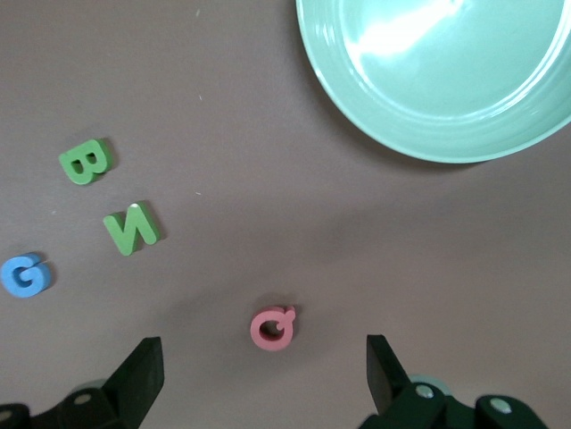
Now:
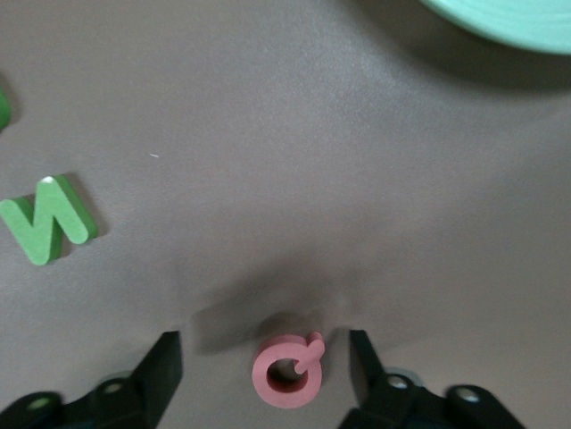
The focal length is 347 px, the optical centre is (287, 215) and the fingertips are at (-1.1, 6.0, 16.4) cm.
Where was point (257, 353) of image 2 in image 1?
[253, 316]
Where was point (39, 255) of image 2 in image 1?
[126, 249]
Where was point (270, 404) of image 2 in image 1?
[260, 347]
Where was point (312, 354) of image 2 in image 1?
[287, 318]
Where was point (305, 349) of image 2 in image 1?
[283, 315]
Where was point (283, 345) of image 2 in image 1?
[269, 312]
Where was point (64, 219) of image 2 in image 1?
[142, 229]
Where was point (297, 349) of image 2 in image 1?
[278, 315]
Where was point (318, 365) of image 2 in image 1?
[291, 325]
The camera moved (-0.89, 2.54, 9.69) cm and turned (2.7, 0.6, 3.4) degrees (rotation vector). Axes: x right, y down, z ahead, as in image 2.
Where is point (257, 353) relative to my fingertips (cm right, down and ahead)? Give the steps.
Match in image 1: (253, 316)
Lens distortion: small
Without the rotation = (253, 316) rotated by (-2.7, -0.6, -3.4) degrees = (255, 336)
Shift in y = 336 − 353 = -17 px
Pixels from centre = 336 − 215 = 121 px
Depth = (focal length × move down − pixels from centre × move ahead) / shift = (347 × 2.54 − 121 × 9.69) / (-17) = (881.38 − 1172.49) / (-17) = -291.11 / (-17) = 17.1 cm
Right of the camera = (x − centre x) × depth / focal length = (257 − 287) × 17.1 / 347 = -1.5 cm
Down from the camera = (y − centre y) × depth / focal length = (353 − 215) × 17.1 / 347 = 6.8 cm
From the fingertips = (right, down, depth) − fingertips = (-1.5, 6.8, 17.1) − (-1.1, 6.0, 16.4) = (-0.4, 0.8, 0.7) cm
Would the fingertips close on that exact spot? maybe
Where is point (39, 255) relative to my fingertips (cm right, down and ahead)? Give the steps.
Match in image 1: (126, 249)
Lens distortion: small
Without the rotation = (126, 249) rotated by (-2.7, -0.6, -3.4) degrees = (123, 276)
Shift in x = 123 − 39 = 84 px
Pixels from centre = 123 − 287 = -164 px
Depth = (focal length × move right − pixels from centre × move ahead) / shift = (347 × (-0.89) − (-164) × 9.69) / 84 = (-308.83 − (-1589.16)) / 84 = 1280.33 / 84 = 15.2 cm
Right of the camera = (x − centre x) × depth / focal length = (39 − 287) × 15.2 / 347 = -10.9 cm
Down from the camera = (y − centre y) × depth / focal length = (255 − 215) × 15.2 / 347 = 1.8 cm
From the fingertips = (right, down, depth) − fingertips = (-10.9, 1.8, 15.2) − (-1.1, 6.0, 16.4) = (-9.8, -4.2, -1.2) cm
Would the fingertips close on that exact spot? no
